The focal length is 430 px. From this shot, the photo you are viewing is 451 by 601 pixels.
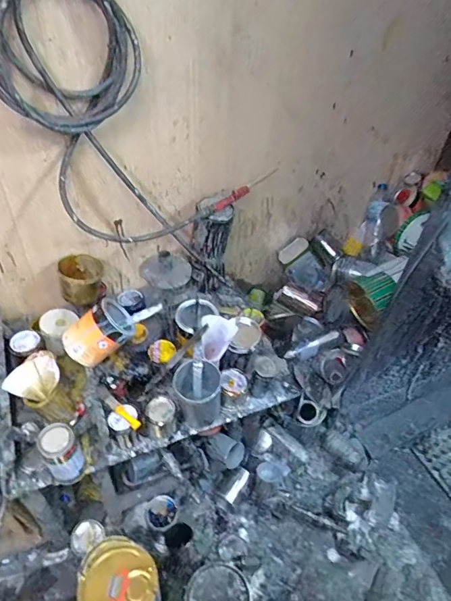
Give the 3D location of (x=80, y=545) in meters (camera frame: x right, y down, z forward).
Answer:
(-0.438, 0.739, 1.280)

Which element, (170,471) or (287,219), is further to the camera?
(287,219)

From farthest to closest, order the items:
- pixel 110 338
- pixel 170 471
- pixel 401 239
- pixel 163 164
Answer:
pixel 401 239 → pixel 170 471 → pixel 163 164 → pixel 110 338

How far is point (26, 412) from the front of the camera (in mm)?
960

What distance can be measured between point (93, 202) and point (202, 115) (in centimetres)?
34.4

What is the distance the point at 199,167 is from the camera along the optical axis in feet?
3.711

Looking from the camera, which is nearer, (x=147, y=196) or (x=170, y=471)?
(x=147, y=196)

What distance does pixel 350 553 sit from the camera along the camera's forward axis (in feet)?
4.341

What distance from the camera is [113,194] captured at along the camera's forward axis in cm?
108.0

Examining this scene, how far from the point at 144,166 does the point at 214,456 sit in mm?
842

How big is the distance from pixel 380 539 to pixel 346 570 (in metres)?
0.153

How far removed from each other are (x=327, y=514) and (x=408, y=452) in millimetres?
436

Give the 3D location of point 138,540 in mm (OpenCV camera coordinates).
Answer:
(-280, 769, 1361)

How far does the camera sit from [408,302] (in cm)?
109.9

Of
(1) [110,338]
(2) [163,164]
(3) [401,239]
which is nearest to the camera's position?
(1) [110,338]

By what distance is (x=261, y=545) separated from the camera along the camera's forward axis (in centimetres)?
133.5

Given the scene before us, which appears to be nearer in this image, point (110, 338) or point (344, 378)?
point (110, 338)

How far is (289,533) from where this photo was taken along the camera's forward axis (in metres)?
1.361

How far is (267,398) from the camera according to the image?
108.5cm

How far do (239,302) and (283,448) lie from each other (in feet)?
1.813

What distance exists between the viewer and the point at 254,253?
1426 mm

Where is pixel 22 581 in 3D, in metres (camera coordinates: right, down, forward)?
(-0.587, 0.812, 1.230)

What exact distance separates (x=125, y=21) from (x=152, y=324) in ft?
2.094
